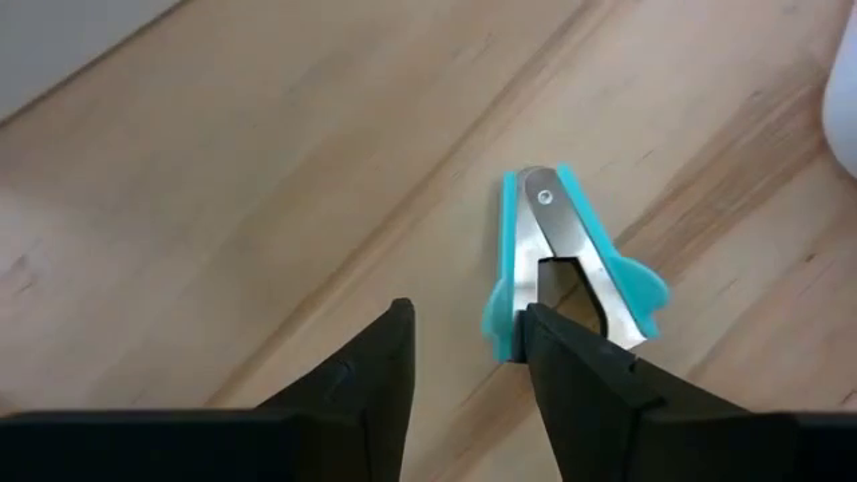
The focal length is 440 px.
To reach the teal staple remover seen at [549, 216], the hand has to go right.
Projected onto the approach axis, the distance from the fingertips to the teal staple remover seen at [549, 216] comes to 1.0 inches.
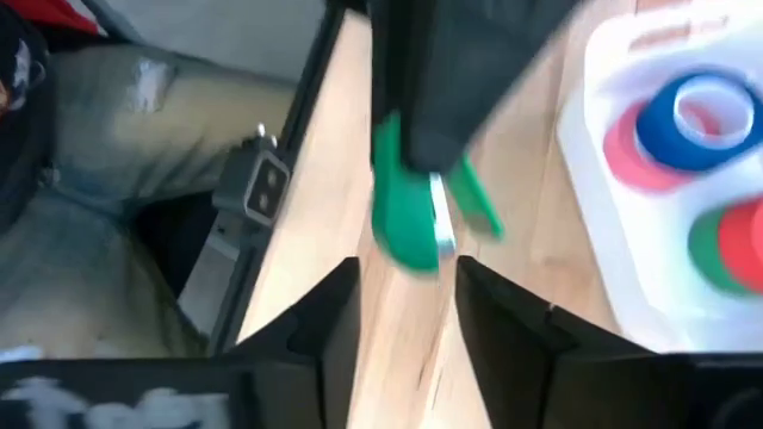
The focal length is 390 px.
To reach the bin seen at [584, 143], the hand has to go right.
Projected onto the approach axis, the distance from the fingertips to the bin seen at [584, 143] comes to 5.7 inches.
